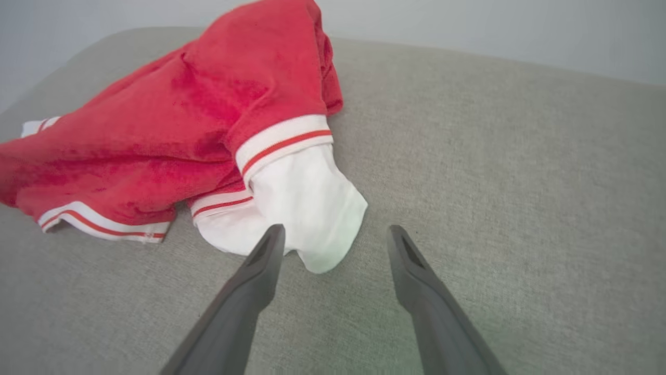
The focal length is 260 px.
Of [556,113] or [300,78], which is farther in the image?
[556,113]

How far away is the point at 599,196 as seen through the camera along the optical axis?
174mm

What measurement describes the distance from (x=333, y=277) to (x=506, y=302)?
0.329ft

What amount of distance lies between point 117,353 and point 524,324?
0.810ft

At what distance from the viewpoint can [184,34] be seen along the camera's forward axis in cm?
40.1

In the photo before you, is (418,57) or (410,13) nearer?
(418,57)

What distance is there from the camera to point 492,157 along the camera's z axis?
0.199 m

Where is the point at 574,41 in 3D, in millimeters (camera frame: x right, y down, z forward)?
(365, -220, 373)

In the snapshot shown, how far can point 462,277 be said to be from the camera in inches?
6.11

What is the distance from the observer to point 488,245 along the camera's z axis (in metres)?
0.163

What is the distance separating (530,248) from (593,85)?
215 mm

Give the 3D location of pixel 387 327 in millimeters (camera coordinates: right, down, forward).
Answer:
(31, 80, 147)

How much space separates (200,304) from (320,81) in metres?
0.163

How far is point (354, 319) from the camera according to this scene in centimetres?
15.1

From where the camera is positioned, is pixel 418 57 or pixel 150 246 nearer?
pixel 150 246

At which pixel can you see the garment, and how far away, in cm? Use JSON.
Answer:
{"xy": [171, 130], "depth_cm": 15.4}

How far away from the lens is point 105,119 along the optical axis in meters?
0.159

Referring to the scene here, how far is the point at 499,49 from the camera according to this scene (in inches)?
16.56
